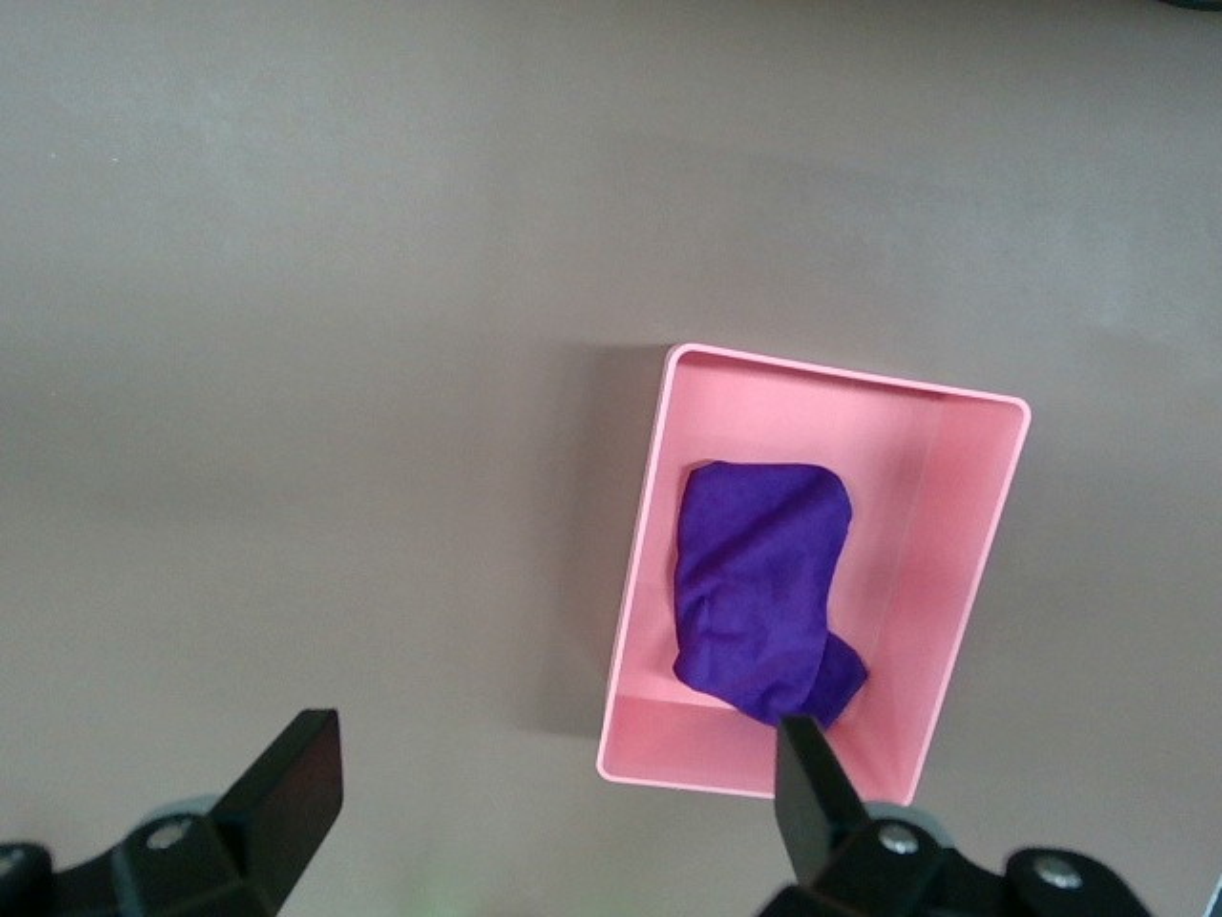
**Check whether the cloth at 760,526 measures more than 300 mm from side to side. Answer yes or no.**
No

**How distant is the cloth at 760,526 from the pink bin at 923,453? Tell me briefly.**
144 mm or so.

